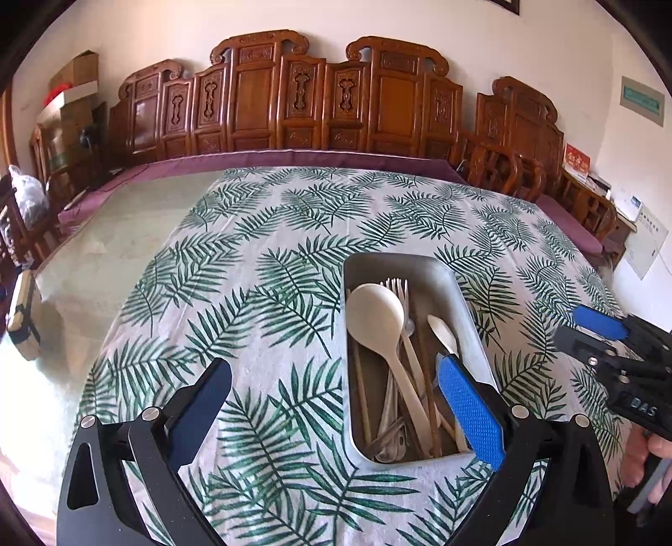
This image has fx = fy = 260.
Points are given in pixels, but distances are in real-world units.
A straight line from the spot at pixel x=135, y=313 to the spot at pixel x=384, y=308 would be 30.2 centimetres long.
The distance from the spot at pixel x=369, y=293 to the spot at pixel x=405, y=72 is 128.5 centimetres.
The distance between the camera and the spot at pixel x=384, y=308 comes out to 23.6 centimetres.
The segment joining the spot at pixel x=423, y=367 and the spot at pixel x=469, y=82 has a length of 149.6 centimetres.
The scene depth at the spot at pixel x=177, y=97 is 93.0 centimetres.
The depth of the spot at pixel x=369, y=293 is 23.9 centimetres.
The estimated depth of the spot at pixel x=405, y=72 from the camera is 90.8 centimetres.
The distance from the camera to the spot at pixel x=423, y=367 is 22.3 centimetres.
